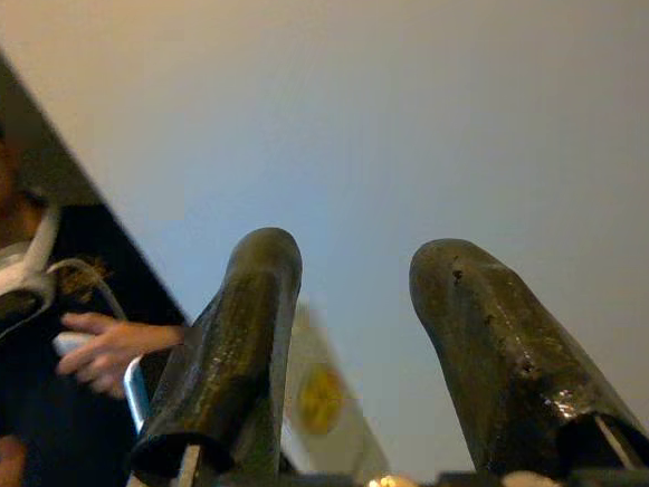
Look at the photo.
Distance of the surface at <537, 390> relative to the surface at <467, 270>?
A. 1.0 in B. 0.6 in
A.
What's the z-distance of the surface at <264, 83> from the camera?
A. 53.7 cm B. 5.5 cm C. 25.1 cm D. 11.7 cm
A.
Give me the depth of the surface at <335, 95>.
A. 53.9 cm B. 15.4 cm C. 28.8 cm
A.
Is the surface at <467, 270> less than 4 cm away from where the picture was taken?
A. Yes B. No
B.
